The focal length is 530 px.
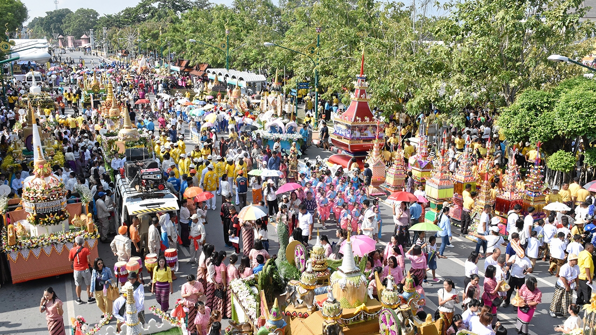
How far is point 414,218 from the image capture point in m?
13.1

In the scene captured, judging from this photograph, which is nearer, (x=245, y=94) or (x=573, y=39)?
(x=573, y=39)

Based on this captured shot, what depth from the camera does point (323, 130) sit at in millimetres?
24297

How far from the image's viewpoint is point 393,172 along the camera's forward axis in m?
17.1

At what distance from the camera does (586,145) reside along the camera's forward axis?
16672mm

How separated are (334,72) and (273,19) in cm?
2944

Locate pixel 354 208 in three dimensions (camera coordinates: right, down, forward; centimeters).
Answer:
(137, 99, 1302)

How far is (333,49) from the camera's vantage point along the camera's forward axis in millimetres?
28562

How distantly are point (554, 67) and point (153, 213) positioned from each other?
15692mm

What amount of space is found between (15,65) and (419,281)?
2182 inches

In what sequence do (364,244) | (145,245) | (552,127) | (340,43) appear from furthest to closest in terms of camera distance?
(340,43)
(552,127)
(145,245)
(364,244)

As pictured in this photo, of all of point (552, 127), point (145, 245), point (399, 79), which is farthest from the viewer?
point (399, 79)

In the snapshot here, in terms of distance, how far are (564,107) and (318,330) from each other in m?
12.1

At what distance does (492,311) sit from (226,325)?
4670 mm

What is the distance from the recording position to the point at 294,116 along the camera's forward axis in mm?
32219

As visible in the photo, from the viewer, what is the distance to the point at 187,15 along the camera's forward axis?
194 ft

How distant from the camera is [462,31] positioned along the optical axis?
19.2m

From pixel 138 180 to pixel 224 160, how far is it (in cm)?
510

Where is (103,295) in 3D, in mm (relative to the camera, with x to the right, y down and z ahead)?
(-3547, 2335, 9703)

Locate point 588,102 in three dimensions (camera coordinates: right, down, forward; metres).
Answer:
(8.21, -1.84, 15.08)

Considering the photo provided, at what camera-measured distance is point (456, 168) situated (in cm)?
1725

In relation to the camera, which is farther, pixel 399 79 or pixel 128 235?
pixel 399 79

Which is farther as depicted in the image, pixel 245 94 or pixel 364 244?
pixel 245 94
